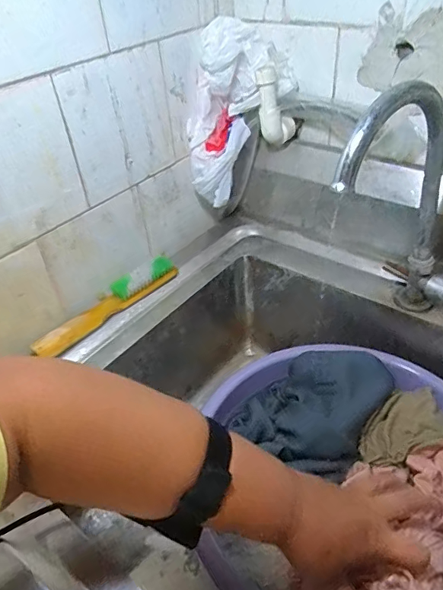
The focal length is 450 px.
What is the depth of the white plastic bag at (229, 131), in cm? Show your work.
Edges: (283, 52), (198, 195)
Actual size parallel to the image plane ≈ 22.4 cm
Size in pixels = √((283 − 198)² + (195 − 52)²) = 166 px
Depth = focal length × actual size ÷ size in pixels = 450 × 22.4 ÷ 166 = 60.7 cm
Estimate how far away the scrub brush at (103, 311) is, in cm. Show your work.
Edges: (34, 355), (171, 260)
Actual size parallel to the image plane ≈ 20.7 cm
Size in pixels = √((171 − 34)² + (355 − 260)²) = 167 px
Depth = focal length × actual size ÷ size in pixels = 450 × 20.7 ÷ 167 = 55.8 cm
